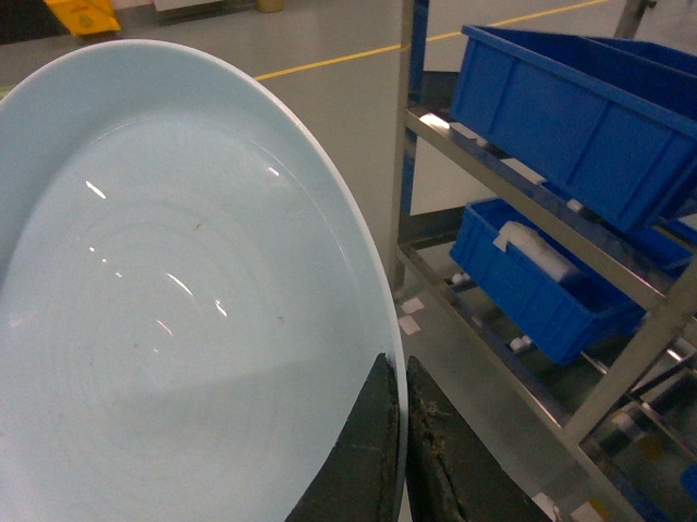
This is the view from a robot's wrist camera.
Work out which of the surface at column 164, row 324 and the surface at column 271, row 129 is closer to the camera.
surface at column 271, row 129
Which has the lower depth value, the surface at column 501, row 119 or the surface at column 188, row 470?
surface at column 188, row 470
I need to know: is the surface at column 206, row 433 nearer the camera than the surface at column 365, row 489 is?
nope
